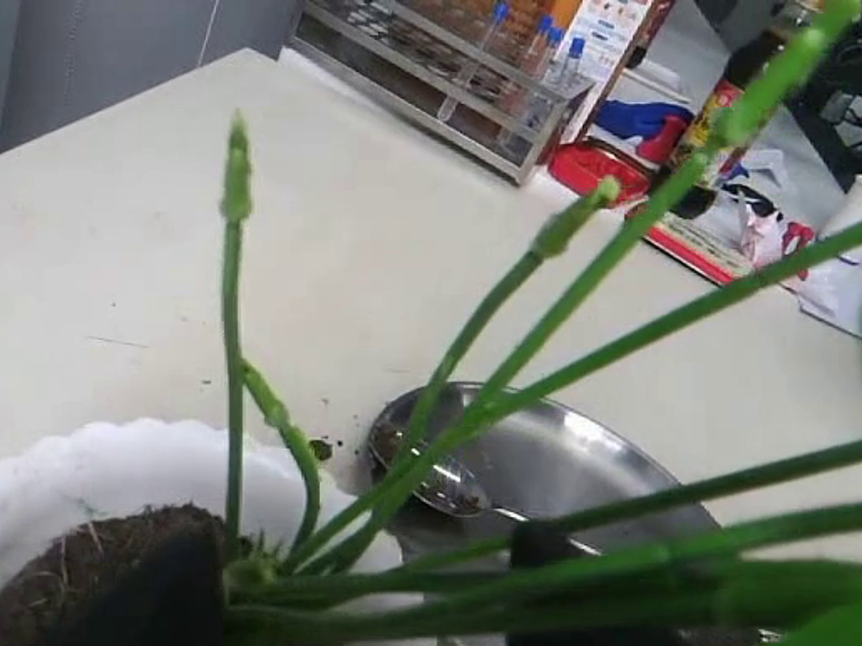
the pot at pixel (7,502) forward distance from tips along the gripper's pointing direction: 7.9 centimeters
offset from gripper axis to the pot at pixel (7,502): left: 8.7 centimeters, then down: 3.2 centimeters
